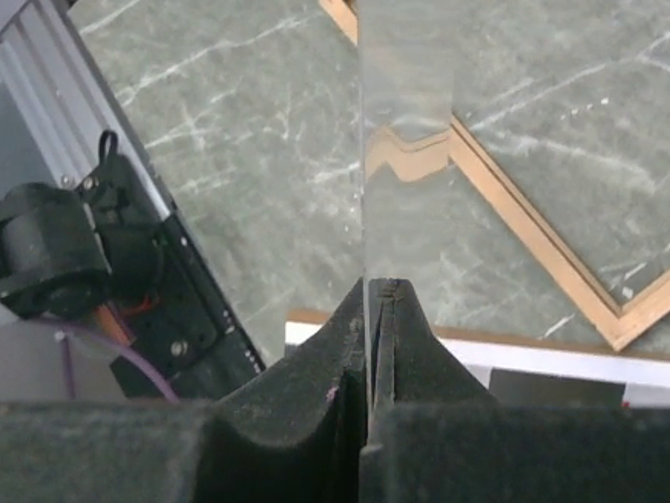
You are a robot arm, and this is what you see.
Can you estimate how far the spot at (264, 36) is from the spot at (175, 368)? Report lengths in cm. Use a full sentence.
The distance from the spot at (175, 368) to the spot at (264, 36) is 28.5 centimeters.

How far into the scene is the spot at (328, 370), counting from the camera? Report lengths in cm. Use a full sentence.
The spot at (328, 370) lies at roughly 9.1 centimeters from the camera.

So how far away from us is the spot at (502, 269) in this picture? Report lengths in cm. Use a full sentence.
The spot at (502, 269) sits 45.8 centimeters from the camera.

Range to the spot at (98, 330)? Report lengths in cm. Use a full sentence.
The spot at (98, 330) is at a depth of 61.0 centimeters.

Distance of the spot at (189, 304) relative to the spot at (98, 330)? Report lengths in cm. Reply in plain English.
Straight-line distance, the spot at (98, 330) to the spot at (189, 304): 9.9 centimeters.

